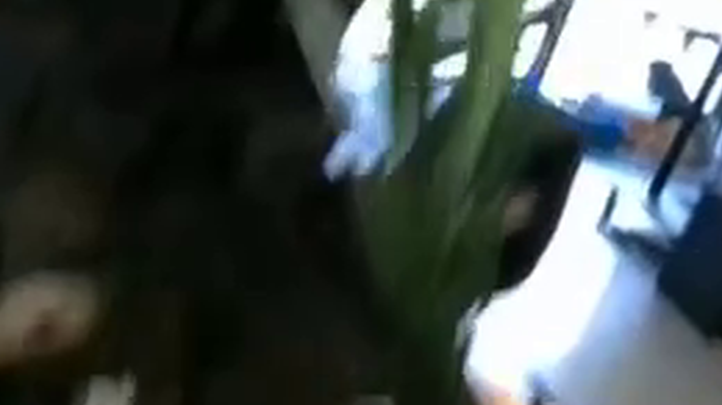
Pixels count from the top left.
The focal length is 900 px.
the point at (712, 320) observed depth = 3.363 m
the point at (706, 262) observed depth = 3.447 m
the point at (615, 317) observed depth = 3.302 m
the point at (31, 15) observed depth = 0.235 m
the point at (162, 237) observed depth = 0.195 m
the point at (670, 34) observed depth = 5.065 m
